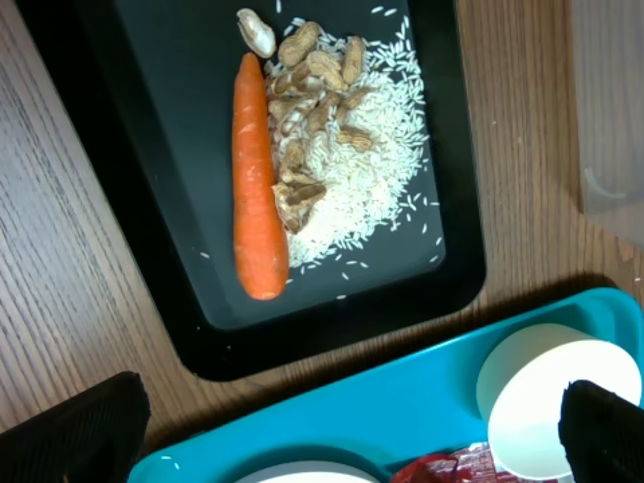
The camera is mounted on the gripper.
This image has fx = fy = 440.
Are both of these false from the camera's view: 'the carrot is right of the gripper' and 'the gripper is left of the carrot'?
Yes.
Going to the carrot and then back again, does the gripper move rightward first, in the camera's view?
No.
